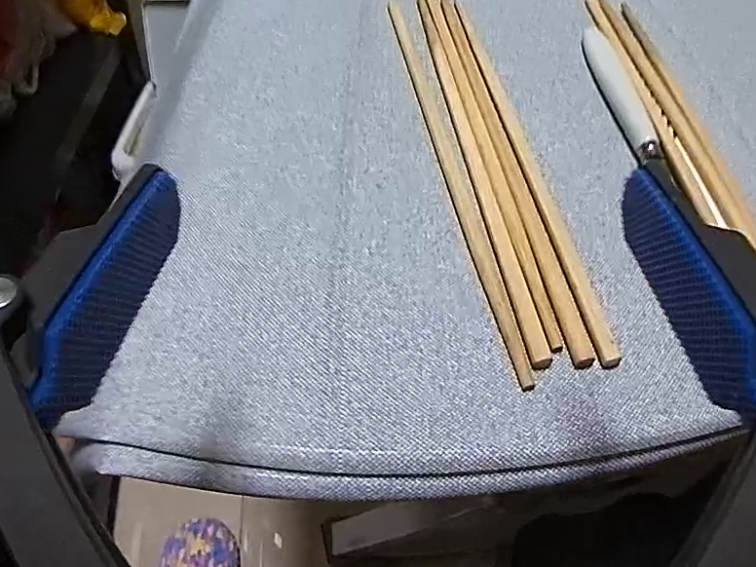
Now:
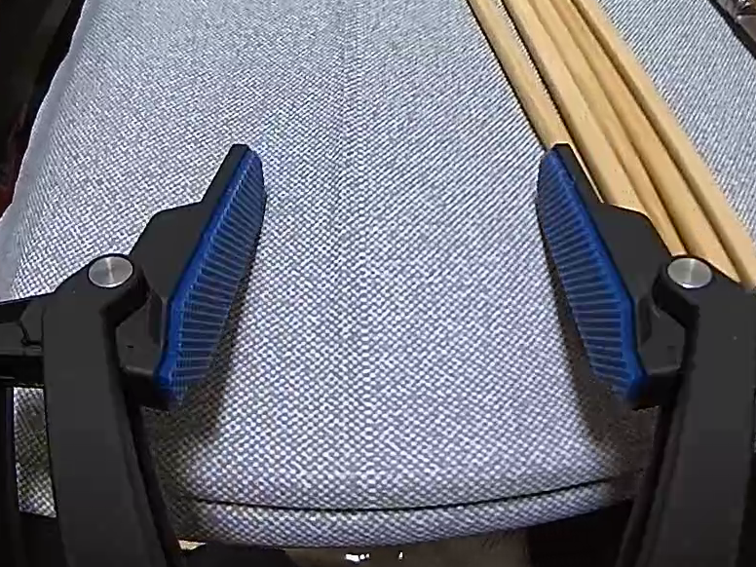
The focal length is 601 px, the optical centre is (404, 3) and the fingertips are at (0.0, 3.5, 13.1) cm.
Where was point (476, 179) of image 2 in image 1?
[423, 281]
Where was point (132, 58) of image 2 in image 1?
[190, 183]
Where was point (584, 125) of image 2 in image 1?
[502, 249]
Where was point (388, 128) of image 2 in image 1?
[368, 244]
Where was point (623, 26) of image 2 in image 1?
[550, 170]
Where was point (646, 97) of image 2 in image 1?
[553, 229]
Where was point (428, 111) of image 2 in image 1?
[397, 234]
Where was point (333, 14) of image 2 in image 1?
[337, 159]
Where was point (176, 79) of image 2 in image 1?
[224, 202]
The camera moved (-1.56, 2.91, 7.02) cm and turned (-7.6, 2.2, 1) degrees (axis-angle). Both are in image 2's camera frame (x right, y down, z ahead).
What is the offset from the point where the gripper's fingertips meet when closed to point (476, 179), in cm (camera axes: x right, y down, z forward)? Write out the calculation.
In image 1: (423, 281)
Lens distortion: noticeable, but triangulation still works here
Without the rotation = (423, 281) rotated by (7.6, -2.2, -1) degrees = (403, 189)
Disparity in x = 403 - 476 = -73 px
Pixels from centre = 403 - 404 = -1 px
Depth = (focal length * move right - pixels from centre * move ahead) / disparity = (601 * (-1.56) - (-1) * 7.02) / (-73) = (-937.56 - (-7.02)) / (-73) = -930.54 / (-73) = 12.7 cm
Right of the camera ~ 1.6 cm
Down from the camera ~ 3.9 cm
Offset = (right, down, depth) - fingertips = (1.6, 3.9, 12.7) - (0.0, 3.5, 13.1) = (1.6, 0.4, -0.4) cm
Between the fingers? yes
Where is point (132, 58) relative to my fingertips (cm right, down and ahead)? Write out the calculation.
In image 1: (190, 183)
Lens distortion: too large to triangulate
Depth ~ 15.7 cm
Right of the camera ~ -7.7 cm
Down from the camera ~ 1.6 cm
Offset = (right, down, depth) - fingertips = (-7.7, 1.6, 15.7) - (0.0, 3.5, 13.1) = (-7.7, -1.9, 2.6) cm
Between the fingers? no
